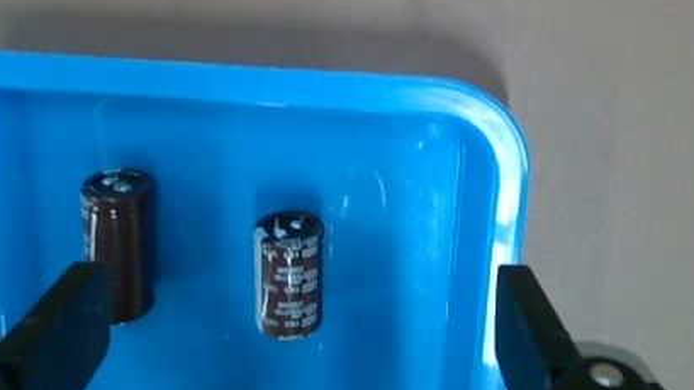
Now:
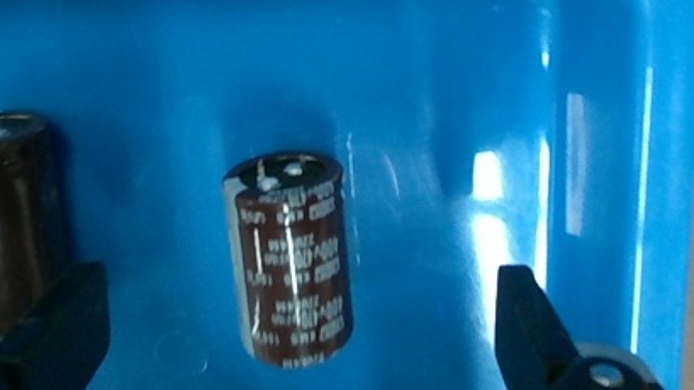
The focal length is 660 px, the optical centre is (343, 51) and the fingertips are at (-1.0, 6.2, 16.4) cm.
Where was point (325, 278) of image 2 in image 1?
[308, 291]
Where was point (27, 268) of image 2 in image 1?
[133, 271]
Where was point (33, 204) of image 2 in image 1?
[141, 232]
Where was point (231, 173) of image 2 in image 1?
[259, 223]
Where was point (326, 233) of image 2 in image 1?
[311, 265]
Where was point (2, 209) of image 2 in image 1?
[123, 233]
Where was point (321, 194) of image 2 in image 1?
[310, 243]
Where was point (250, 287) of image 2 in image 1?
[264, 292]
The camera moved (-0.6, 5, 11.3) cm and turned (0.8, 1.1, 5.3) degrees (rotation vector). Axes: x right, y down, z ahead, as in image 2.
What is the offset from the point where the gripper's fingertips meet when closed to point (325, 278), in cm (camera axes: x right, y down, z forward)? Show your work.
Same point in image 1: (308, 291)
Lens distortion: small
Without the rotation = (308, 291) rotated by (-0.8, -1.1, -5.3) degrees = (318, 305)
Parallax in y = 305 - 278 = 27 px
Pixels from centre = 305 - 51 = 254 px
Depth = (focal length * move down - pixels from centre * move ahead) / parallax = (660 * 5 - 254 * 11.3) / 27 = (3300 - 2870.2) / 27 = 429.8 / 27 = 15.9 cm
Right of the camera = (x - centre x) * depth / focal length = (325 - 343) * 15.9 / 660 = -0.4 cm
Down from the camera = (y - centre y) * depth / focal length = (278 - 51) * 15.9 / 660 = 5.5 cm
From the fingertips = (right, down, depth) - fingertips = (-0.4, 5.5, 15.9) - (-1.0, 6.2, 16.4) = (0.6, -0.7, -0.5) cm
Between the fingers? yes
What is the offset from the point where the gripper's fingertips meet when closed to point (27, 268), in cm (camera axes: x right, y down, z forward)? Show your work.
Same point in image 1: (133, 271)
Lens distortion: small
Without the rotation = (133, 271) rotated by (-0.8, -1.1, -5.3) degrees = (140, 302)
Parallax in x = 140 - 27 = 113 px
Pixels from centre = 140 - 343 = -203 px
Depth = (focal length * move right - pixels from centre * move ahead) / parallax = (660 * (-0.6) - (-203) * 11.3) / 113 = (-396 - (-2293.9)) / 113 = 1897.9 / 113 = 16.8 cm
Right of the camera: about -8.1 cm
Down from the camera: about 5.6 cm
From the fingertips = (right, down, depth) - fingertips = (-8.1, 5.6, 16.8) - (-1.0, 6.2, 16.4) = (-7.1, -0.6, 0.4) cm
Between the fingers? no
